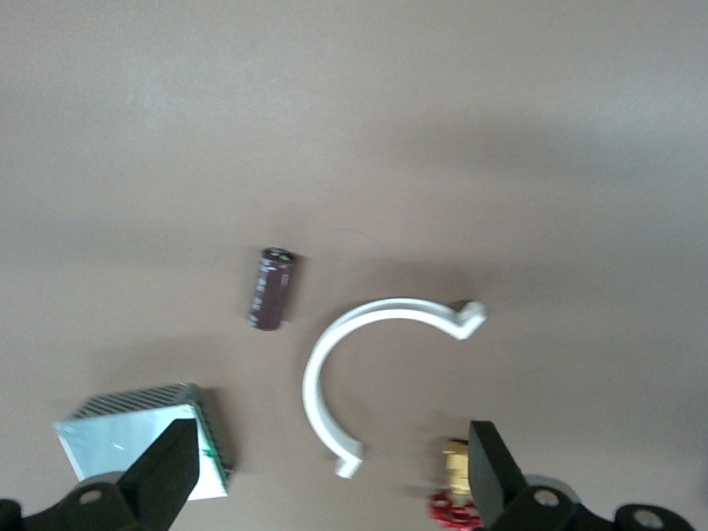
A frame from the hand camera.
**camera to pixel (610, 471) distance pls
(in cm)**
Somewhere near 42.1 centimetres.

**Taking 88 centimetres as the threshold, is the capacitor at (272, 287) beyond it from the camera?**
no

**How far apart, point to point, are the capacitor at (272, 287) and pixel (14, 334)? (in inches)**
The distance is about 10.1 inches.

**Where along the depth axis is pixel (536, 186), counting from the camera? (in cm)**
Depth: 34.9 centimetres.

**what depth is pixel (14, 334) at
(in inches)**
About 16.5 inches from the camera.

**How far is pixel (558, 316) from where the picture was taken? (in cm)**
Pixel (558, 316) sits about 37.9 centimetres away.

